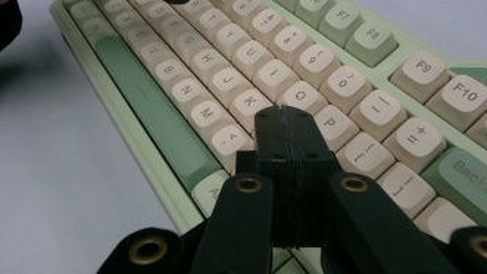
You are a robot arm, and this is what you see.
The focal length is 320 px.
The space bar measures 1.7 cm across.
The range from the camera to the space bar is 13.8 cm.
